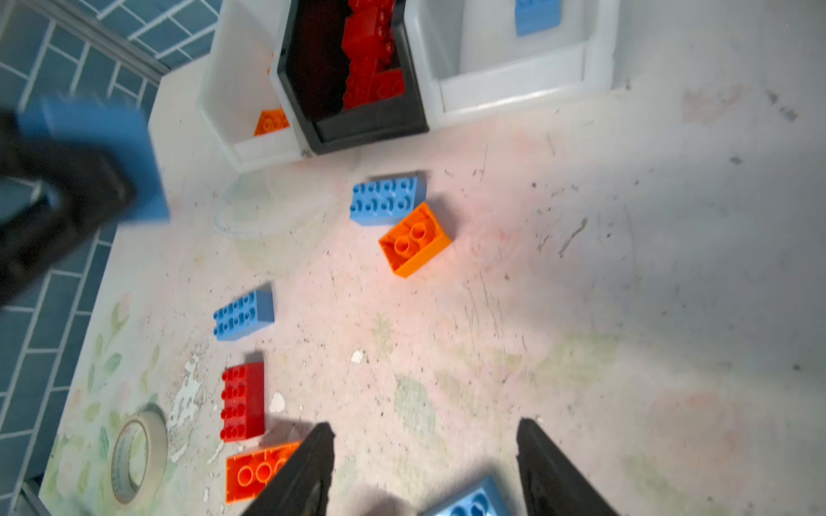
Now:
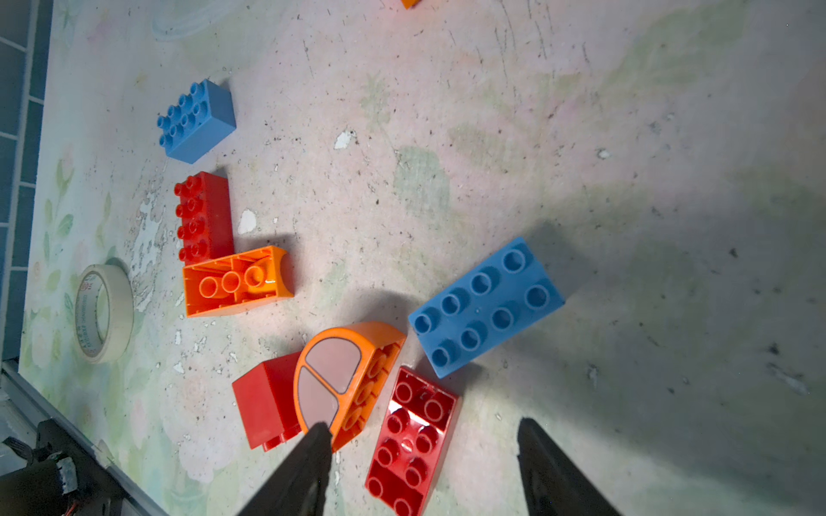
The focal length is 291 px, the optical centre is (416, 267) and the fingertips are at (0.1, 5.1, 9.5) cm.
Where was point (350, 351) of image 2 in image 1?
out of view
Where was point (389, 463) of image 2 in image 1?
out of view
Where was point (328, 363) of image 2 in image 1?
out of view
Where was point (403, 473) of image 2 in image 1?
out of view
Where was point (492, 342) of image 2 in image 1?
out of view
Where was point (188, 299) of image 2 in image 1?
[228, 487]
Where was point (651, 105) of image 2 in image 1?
[567, 392]
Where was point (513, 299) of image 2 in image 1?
out of view
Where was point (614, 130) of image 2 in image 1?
[545, 404]
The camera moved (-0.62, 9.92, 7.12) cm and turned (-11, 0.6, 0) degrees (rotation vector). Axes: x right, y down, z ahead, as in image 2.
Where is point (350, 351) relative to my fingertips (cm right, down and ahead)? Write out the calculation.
Match in image 1: out of view, so can't triangulate
Estimated depth ~ 14.1 cm
Right of the camera ~ -3.2 cm
Down from the camera ~ 3.8 cm
From the fingertips = (right, down, depth) - fingertips = (-3.2, 3.8, 14.1) - (0.1, 5.1, 9.5) = (-3.3, -1.3, 4.6) cm
Is that point where the fingertips would close? no
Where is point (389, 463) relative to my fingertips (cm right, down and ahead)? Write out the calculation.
Match in image 1: out of view, so can't triangulate
Estimated depth ~ 14.1 cm
Right of the camera ~ -1.3 cm
Down from the camera ~ 8.9 cm
From the fingertips = (right, down, depth) - fingertips = (-1.3, 8.9, 14.1) - (0.1, 5.1, 9.5) = (-1.4, 3.8, 4.6) cm
Is that point where the fingertips would close? no
